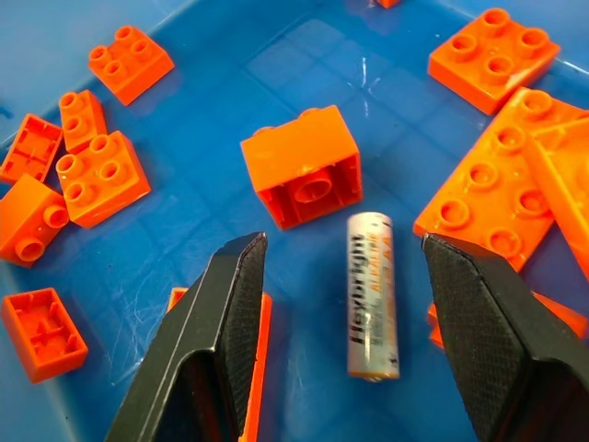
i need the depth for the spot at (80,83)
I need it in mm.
Roughly 194 millimeters
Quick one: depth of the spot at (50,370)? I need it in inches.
Roughly 4.7 inches
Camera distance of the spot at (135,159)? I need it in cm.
Roughly 15.9 centimeters
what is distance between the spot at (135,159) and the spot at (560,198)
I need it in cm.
Roughly 15.5 centimeters
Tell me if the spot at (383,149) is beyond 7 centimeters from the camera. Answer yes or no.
Yes
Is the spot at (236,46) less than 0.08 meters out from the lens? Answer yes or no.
No
